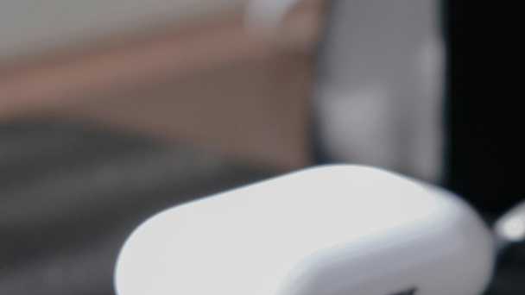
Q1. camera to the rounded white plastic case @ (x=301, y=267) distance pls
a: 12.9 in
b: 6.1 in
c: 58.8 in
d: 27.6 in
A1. a

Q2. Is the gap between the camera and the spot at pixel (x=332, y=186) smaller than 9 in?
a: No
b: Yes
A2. a

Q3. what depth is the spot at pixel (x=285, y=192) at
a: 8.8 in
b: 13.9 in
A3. b

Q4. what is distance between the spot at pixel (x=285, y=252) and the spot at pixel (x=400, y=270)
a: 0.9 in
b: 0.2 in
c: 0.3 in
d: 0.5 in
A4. a

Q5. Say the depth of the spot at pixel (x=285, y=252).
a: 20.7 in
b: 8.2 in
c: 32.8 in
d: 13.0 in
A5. d

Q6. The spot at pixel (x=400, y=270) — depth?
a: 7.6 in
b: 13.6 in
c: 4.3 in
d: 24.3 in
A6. b

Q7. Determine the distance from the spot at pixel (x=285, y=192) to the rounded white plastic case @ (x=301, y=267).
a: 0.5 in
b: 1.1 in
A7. b

